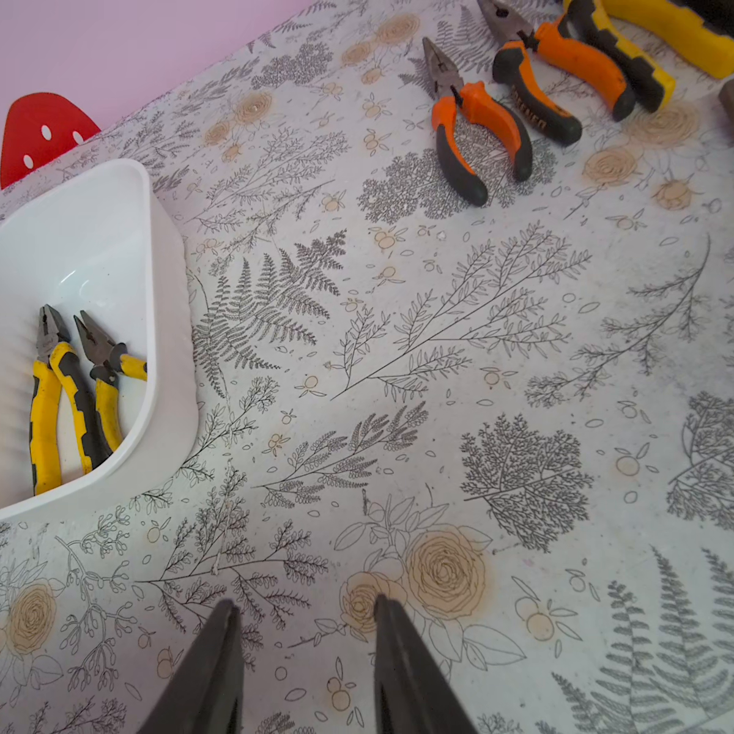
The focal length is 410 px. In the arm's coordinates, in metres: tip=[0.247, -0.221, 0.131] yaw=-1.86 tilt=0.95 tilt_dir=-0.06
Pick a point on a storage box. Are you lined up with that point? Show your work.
Storage box: pixel (82, 215)
Spot straight below the gripper: (392, 600)
Offset right in the image ≈ -0.225 m
Offset up in the image ≈ 0.262 m
Image right, in the arm's axes = (cos(yaw), sin(yaw)) = (cos(-1.86), sin(-1.86)) = (-0.285, -0.958)
Image up, in the arm's axes = (-sin(yaw), cos(yaw)) = (0.958, -0.285)
Move = offset right × image right + offset up × image up = -0.225 × (-0.285, -0.958) + 0.262 × (0.958, -0.285) = (0.315, 0.141) m
Goal = tip + move = (0.247, -0.221) + (0.315, 0.141) = (0.562, -0.080) m
Length of the move = √(0.315² + 0.141²) = 0.345 m
Lined up (within 0.02 m)? 0.345 ≥ 0.02, so no
